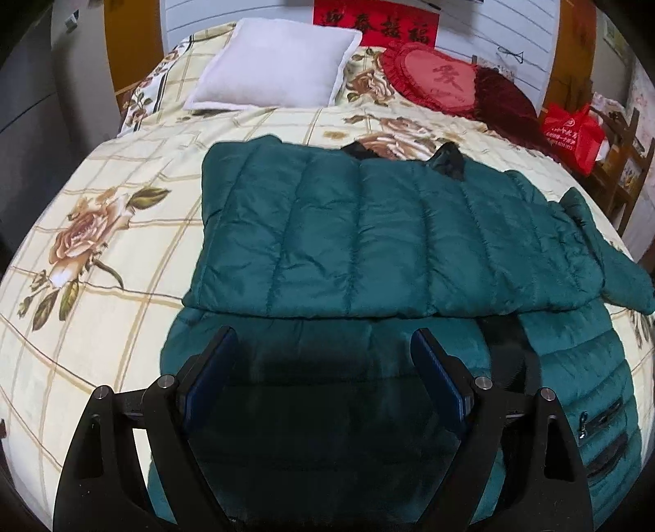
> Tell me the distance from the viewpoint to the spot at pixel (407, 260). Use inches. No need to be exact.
6 inches
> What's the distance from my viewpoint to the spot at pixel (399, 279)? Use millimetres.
147 millimetres
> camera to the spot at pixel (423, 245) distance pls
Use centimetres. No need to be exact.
16 centimetres
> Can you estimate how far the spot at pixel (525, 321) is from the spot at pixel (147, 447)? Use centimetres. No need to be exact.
29 centimetres
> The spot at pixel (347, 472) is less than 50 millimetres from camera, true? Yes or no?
no
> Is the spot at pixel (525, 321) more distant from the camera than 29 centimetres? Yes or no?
no
